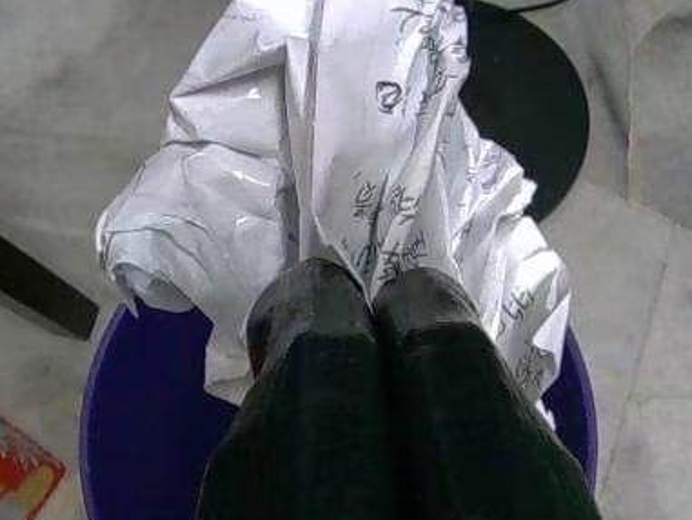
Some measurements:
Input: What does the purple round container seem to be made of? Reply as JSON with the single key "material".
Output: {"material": "plastic"}
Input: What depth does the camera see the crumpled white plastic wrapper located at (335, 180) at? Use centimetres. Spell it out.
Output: twelve centimetres
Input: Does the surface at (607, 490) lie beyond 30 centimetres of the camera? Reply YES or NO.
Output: YES
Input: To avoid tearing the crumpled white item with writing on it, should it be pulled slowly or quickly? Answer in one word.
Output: Slowly
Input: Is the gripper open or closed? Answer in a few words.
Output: Closed, or nearly so
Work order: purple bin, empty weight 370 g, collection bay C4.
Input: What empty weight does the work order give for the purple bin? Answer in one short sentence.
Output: The work order gives an empty weight of 370 g.
